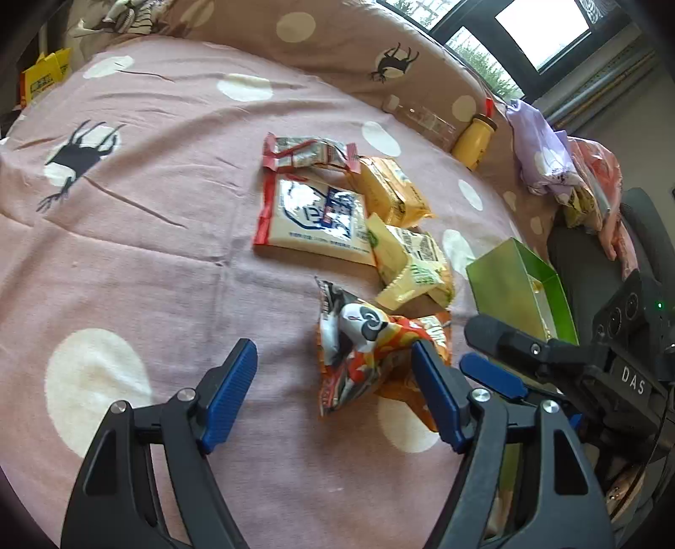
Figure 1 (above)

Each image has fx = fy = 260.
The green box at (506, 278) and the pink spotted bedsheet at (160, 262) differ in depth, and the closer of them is the pink spotted bedsheet.
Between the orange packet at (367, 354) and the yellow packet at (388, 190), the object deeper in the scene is the yellow packet.
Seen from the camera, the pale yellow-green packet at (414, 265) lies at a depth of 183 mm.
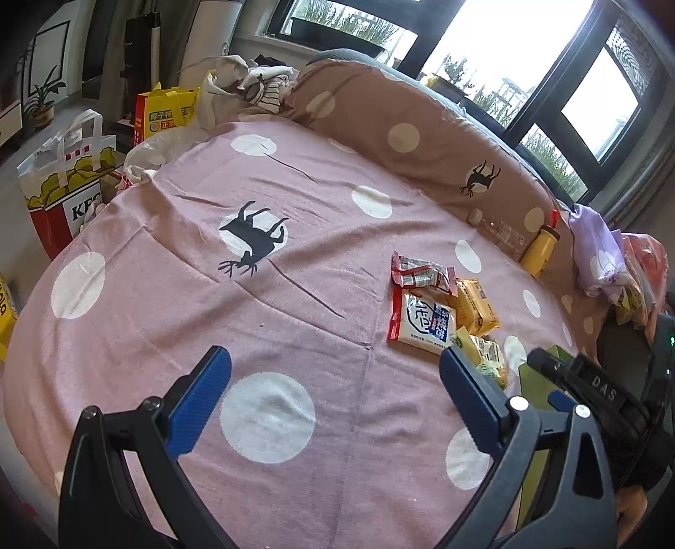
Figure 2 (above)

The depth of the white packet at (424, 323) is 269 mm.
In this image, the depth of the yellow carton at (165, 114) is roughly 507 mm.
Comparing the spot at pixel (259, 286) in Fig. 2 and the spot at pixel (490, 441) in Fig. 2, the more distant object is the spot at pixel (259, 286) in Fig. 2.
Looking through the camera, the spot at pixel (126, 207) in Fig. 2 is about 195 mm away.
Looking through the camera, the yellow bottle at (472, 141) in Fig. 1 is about 483 mm away.
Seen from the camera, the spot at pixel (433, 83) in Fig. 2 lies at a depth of 929 mm.
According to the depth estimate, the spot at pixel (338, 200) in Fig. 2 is 351 mm from the camera.
